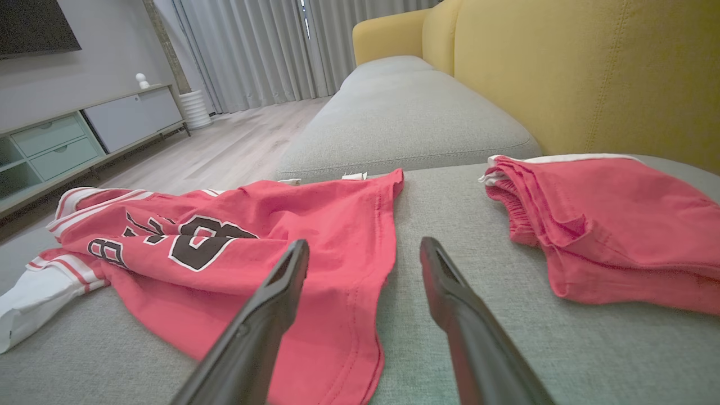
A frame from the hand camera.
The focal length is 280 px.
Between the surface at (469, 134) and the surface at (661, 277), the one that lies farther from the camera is the surface at (469, 134).
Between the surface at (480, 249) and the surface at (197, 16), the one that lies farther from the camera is the surface at (197, 16).
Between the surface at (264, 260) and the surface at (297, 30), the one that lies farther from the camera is the surface at (297, 30).
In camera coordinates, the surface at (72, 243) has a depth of 29 cm.
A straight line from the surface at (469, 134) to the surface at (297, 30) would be 333 cm long.
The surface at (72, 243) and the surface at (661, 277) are 50 cm apart.
